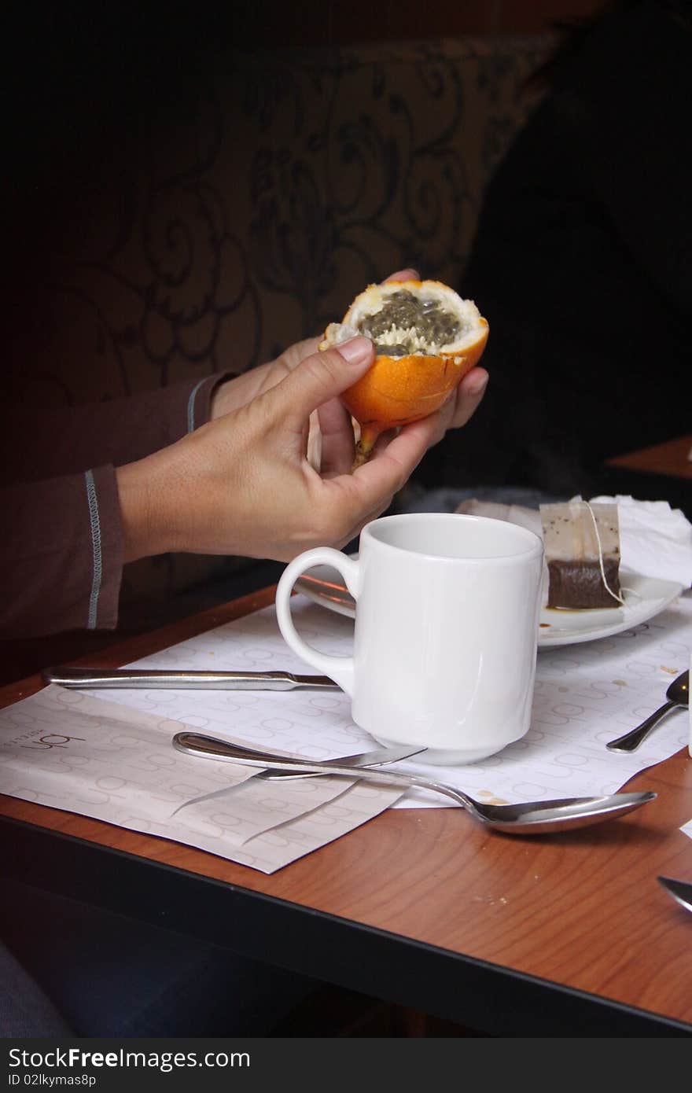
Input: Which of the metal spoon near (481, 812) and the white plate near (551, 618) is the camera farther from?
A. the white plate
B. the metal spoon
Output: A
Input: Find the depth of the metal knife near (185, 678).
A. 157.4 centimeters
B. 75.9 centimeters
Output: B
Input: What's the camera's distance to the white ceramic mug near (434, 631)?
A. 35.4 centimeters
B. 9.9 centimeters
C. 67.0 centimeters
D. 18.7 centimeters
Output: C
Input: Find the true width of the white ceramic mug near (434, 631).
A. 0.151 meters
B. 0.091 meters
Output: B
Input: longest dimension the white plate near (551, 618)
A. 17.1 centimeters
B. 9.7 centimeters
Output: A
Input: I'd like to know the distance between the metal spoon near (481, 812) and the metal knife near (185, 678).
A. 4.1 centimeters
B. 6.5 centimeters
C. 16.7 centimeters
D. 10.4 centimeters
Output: C
